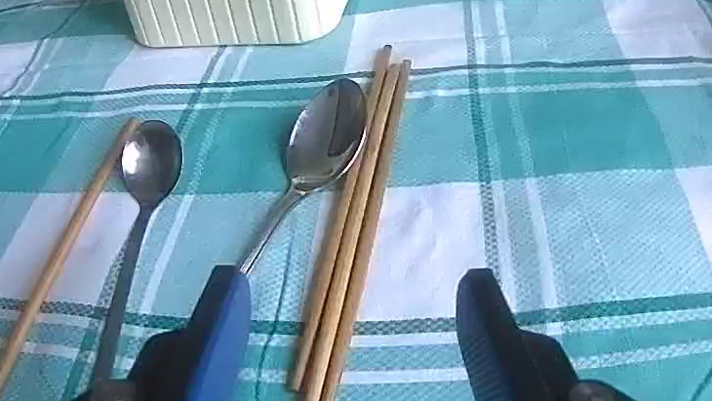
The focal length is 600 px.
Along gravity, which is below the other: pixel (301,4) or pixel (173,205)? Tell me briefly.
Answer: It's pixel (173,205).
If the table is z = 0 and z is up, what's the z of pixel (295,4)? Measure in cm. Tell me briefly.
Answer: It's 2.9 cm up.
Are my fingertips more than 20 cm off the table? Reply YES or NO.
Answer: NO
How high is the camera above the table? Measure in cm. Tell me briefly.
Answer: It's 20.7 cm up.
